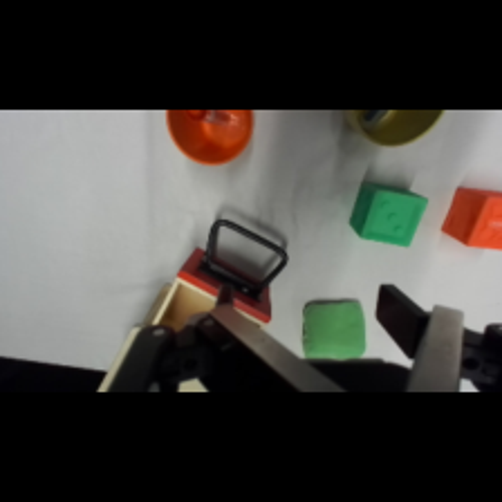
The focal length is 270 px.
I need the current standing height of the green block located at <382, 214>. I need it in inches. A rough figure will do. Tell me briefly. It stands 2 inches high.
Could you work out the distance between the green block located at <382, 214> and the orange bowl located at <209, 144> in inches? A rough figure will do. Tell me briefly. 8 inches or so.
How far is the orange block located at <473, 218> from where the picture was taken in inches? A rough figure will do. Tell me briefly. The orange block located at <473, 218> sits about 11 inches away.
